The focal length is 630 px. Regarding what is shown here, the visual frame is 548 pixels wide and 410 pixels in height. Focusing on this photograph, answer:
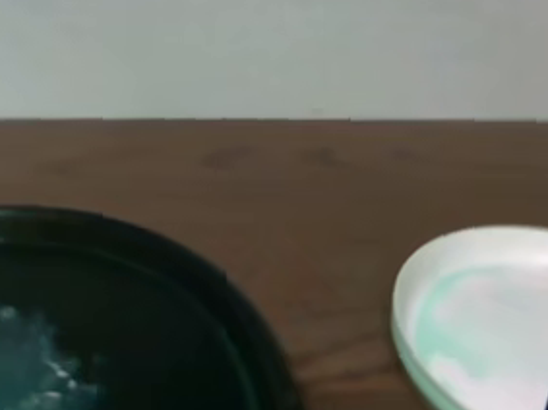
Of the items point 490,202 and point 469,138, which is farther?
point 469,138

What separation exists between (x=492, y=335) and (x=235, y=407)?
0.490 ft

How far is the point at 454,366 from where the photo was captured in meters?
0.332

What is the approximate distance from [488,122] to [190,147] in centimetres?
29.2

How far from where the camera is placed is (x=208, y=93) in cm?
59.8

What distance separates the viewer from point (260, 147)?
56.2 cm

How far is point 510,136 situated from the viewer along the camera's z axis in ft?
1.978

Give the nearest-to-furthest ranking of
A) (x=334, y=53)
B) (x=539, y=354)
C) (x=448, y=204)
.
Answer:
(x=539, y=354), (x=448, y=204), (x=334, y=53)

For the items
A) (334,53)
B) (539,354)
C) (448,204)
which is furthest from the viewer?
(334,53)

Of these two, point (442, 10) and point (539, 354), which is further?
point (442, 10)

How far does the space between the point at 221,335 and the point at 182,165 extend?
0.216m

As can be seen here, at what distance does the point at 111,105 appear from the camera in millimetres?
595

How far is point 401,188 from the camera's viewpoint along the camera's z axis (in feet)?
1.672

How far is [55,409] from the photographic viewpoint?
0.297 m

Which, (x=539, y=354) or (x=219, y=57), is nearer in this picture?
(x=539, y=354)

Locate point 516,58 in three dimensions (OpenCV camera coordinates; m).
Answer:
(0.225, -0.137, 0.606)

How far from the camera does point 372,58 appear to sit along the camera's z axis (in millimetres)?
595

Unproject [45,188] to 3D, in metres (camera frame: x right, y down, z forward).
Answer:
(-0.181, -0.013, 0.485)

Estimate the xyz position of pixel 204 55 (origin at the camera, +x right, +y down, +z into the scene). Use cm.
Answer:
(-6.5, -13.9, 57.9)

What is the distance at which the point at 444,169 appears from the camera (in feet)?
1.769

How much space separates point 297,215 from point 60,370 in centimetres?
20.9

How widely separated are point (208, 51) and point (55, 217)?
237mm

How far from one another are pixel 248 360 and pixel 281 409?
1.55 inches
